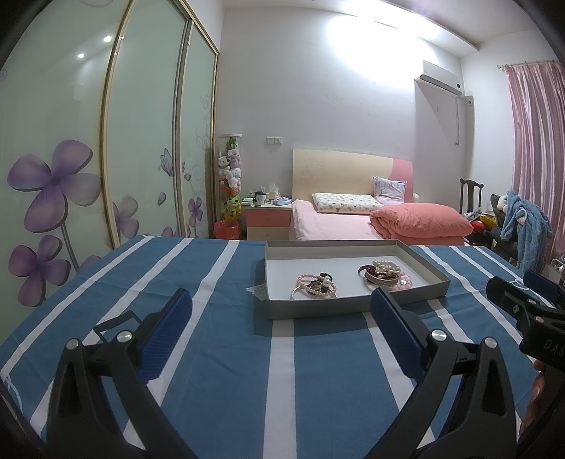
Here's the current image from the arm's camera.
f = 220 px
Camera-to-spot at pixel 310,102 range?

about 6.9 feet

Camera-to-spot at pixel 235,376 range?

about 0.6 feet

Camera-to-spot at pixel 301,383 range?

about 0.6 feet

